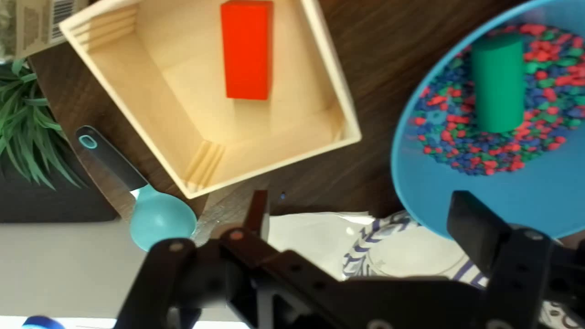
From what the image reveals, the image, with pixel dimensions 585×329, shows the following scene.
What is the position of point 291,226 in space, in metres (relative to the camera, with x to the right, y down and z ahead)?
(-0.004, 0.060, 0.330)

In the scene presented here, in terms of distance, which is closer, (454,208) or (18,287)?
(454,208)

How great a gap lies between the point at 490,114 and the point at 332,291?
0.666ft

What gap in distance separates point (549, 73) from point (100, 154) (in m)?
0.348

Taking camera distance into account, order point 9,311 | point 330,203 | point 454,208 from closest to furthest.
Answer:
point 454,208
point 330,203
point 9,311

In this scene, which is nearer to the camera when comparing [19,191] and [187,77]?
[187,77]

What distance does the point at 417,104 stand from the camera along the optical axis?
254mm

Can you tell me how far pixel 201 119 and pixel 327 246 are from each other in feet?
0.575

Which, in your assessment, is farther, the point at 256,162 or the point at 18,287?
the point at 18,287

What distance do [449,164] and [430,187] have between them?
3.6 centimetres

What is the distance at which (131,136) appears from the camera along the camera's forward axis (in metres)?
0.287

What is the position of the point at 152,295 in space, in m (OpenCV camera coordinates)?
(-0.037, 0.034, 0.087)

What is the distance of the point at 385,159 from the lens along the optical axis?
291 millimetres

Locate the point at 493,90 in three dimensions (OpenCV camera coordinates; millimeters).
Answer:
(130, -49, 220)

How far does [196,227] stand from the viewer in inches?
13.50

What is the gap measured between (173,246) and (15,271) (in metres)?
1.122

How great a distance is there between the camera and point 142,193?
0.314 metres

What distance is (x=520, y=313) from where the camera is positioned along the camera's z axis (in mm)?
73

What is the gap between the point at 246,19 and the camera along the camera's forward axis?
20.2 cm

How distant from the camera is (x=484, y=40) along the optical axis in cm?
22.1

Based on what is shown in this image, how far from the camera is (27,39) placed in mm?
181

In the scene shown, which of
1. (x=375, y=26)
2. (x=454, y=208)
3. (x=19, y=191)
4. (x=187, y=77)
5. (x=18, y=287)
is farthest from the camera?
(x=19, y=191)

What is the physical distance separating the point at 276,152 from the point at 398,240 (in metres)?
0.171
